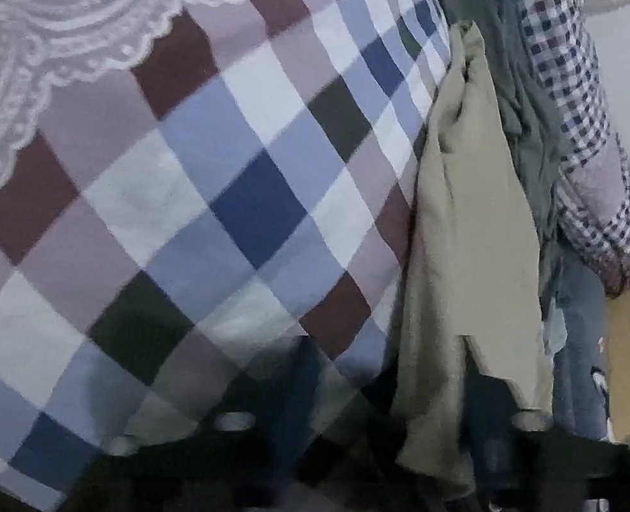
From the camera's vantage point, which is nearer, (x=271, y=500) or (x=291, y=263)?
(x=271, y=500)

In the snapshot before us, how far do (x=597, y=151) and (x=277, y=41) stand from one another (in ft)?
3.560

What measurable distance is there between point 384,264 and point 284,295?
4.4cm

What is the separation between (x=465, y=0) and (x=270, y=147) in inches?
12.14

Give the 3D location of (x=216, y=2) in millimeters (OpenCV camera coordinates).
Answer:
(-27, -62, 81)

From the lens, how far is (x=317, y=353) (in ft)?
0.349

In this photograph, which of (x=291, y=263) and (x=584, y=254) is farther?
(x=584, y=254)

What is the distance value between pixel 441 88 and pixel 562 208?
102.9cm

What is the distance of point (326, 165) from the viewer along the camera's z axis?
0.114 metres

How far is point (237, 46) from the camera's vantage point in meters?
0.089

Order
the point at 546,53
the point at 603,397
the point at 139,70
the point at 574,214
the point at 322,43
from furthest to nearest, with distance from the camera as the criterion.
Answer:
1. the point at 574,214
2. the point at 603,397
3. the point at 546,53
4. the point at 322,43
5. the point at 139,70

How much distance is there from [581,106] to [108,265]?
1.047 meters

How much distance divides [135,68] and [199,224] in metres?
0.037

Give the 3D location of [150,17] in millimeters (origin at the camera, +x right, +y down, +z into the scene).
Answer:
(-38, -50, 68)

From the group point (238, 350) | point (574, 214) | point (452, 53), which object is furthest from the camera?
point (574, 214)

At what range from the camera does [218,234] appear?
8.9 centimetres

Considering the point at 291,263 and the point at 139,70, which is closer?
the point at 139,70

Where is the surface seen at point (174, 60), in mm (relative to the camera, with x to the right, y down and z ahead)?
(-33, -42, 75)

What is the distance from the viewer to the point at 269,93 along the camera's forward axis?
98 mm

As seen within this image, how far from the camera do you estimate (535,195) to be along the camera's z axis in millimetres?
516

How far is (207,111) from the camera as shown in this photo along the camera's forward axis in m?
0.084

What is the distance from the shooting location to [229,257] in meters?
0.091

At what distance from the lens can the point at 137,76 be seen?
0.069 m
